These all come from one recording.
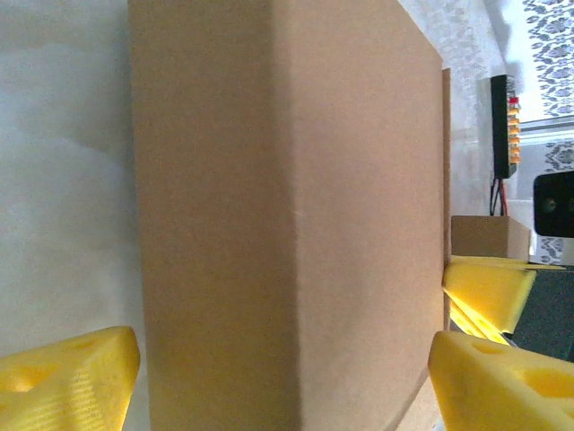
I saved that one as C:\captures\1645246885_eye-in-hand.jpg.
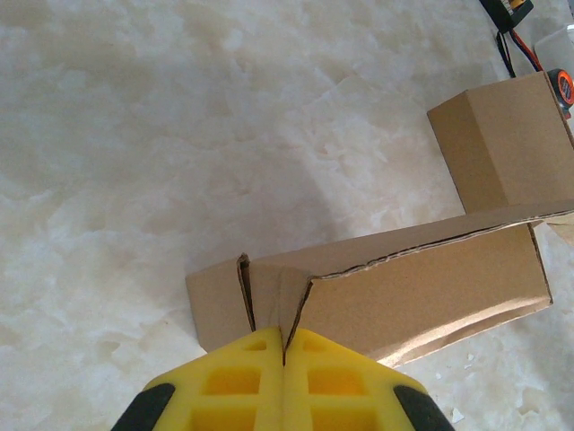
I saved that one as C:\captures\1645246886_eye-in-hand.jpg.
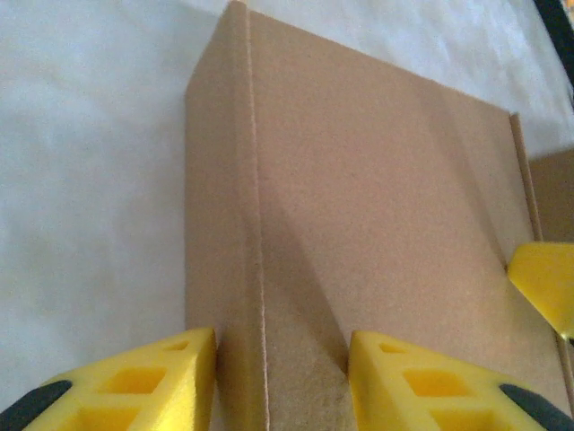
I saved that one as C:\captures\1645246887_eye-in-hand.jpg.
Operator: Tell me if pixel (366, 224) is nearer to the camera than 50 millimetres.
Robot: nope
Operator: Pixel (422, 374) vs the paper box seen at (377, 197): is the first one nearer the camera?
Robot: yep
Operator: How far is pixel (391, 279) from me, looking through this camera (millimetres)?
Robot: roughly 107 millimetres
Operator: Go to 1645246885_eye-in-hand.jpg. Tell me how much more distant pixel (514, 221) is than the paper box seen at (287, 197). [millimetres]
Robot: roughly 269 millimetres
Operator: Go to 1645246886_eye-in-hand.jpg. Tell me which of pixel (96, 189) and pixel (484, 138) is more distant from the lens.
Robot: pixel (484, 138)
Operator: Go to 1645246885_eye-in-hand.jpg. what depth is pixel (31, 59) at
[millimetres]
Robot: roughly 91 millimetres
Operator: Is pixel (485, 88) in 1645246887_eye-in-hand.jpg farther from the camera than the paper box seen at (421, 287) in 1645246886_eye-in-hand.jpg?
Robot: yep
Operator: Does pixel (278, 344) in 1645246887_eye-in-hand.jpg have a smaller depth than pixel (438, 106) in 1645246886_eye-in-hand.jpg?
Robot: yep
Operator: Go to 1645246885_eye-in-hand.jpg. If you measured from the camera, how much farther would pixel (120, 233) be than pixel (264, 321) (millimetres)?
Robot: roughly 36 millimetres
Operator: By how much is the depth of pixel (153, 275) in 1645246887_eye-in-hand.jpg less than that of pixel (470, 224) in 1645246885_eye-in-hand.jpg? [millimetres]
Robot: 226 millimetres
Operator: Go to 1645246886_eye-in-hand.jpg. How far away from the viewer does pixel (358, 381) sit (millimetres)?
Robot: roughly 69 millimetres
